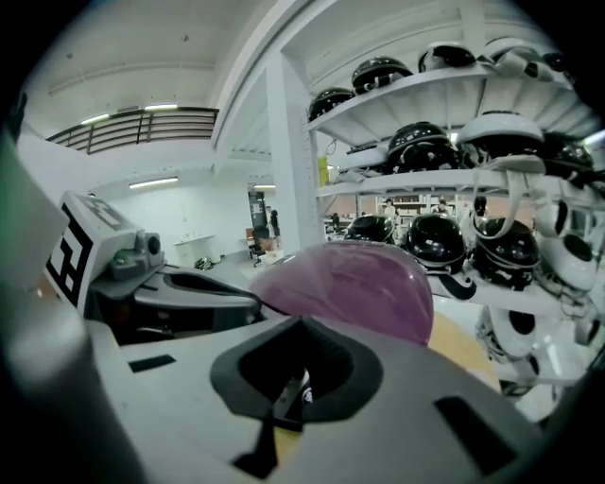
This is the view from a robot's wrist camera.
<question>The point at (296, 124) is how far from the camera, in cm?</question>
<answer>73.7 centimeters</answer>
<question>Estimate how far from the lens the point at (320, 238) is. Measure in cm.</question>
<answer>92.1 centimeters</answer>
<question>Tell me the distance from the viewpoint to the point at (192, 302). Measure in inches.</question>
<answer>3.3 inches</answer>
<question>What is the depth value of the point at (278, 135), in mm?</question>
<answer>790 millimeters</answer>
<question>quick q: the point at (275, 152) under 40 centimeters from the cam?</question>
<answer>Nope</answer>
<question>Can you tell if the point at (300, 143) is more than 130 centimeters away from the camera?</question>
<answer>Nope</answer>
